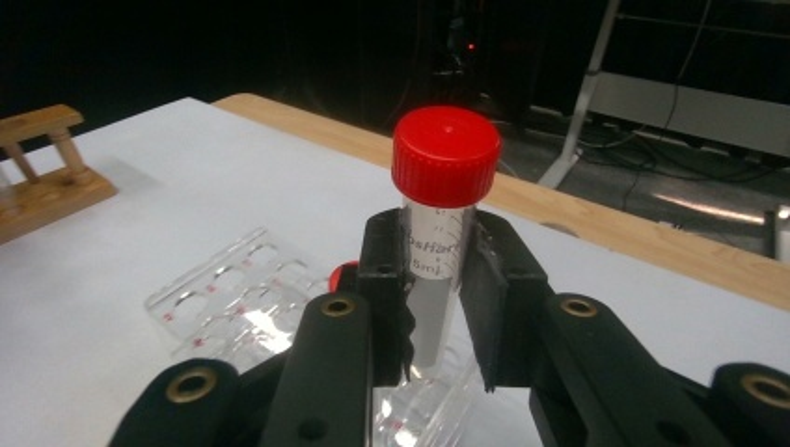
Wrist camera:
Would shoving the wooden test-tube rack @ 56,192 rightward bring it closer to the middle of the picture?
yes
Sweeping sideways from the photo's centre, which direction gets you to the wooden test-tube rack @ 56,192 before you hit the edge, right or left?
left
